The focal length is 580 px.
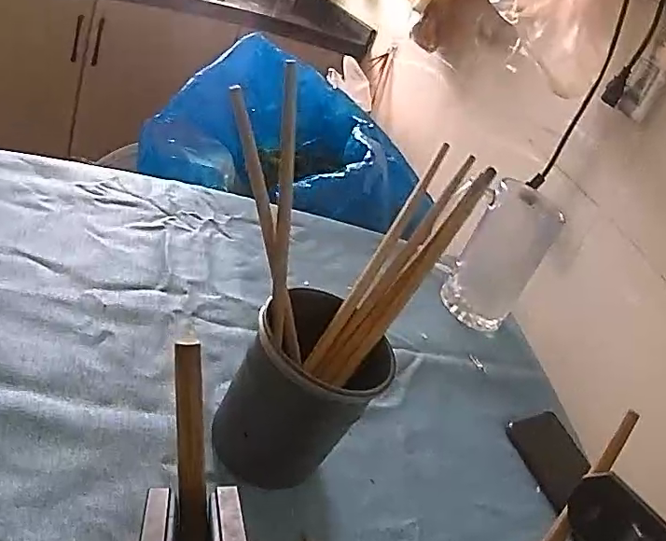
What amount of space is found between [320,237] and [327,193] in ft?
0.336

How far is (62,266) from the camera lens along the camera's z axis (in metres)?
0.421

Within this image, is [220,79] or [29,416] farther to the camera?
[220,79]

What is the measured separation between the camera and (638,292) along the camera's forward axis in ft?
2.093

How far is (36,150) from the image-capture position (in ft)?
4.621

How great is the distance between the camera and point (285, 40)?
1433mm

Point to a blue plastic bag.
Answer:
[274, 134]

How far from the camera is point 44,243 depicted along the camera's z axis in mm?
434

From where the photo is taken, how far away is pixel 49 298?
15.15 inches

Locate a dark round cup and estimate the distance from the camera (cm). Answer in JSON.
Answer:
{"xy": [298, 400], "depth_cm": 29.2}

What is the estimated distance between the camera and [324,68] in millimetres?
1484

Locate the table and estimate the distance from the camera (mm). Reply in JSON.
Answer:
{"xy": [32, 293], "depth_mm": 381}

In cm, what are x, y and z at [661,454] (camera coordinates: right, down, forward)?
(38.6, 18.4, 55.2)

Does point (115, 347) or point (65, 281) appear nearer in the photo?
point (115, 347)

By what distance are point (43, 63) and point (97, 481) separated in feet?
4.369

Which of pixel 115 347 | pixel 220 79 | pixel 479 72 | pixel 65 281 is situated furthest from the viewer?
pixel 479 72

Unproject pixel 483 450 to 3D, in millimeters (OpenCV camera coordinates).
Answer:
(132, 145, 458)

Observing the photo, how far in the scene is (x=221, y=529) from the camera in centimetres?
9.7

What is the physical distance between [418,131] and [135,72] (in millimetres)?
730

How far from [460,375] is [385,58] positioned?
1.036 m
